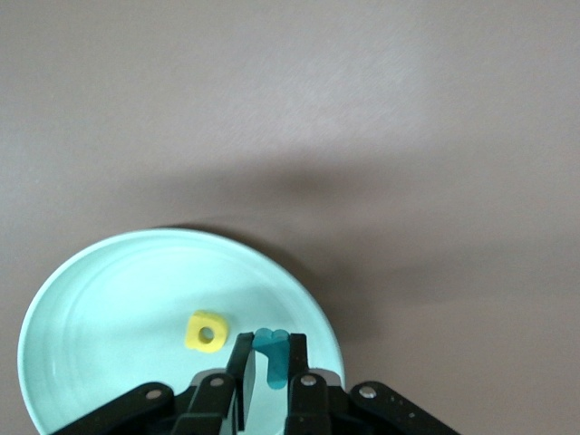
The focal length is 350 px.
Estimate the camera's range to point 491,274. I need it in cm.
21.6 centimeters
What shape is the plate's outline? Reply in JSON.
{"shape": "round"}
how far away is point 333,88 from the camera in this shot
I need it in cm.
19.6 centimeters
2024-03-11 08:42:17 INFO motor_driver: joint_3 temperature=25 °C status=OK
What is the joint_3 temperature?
25 °C
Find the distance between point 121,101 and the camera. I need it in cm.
20.2 centimeters
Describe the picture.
A black robot gripper holds a small teal piece over a pale turquoise plate with a yellow piece with a hole on it, set on a plain greyish surface.
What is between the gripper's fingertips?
It is a small teal-blue piece with a lobed top and a narrower stem.
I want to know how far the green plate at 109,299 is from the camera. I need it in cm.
22.2 centimeters
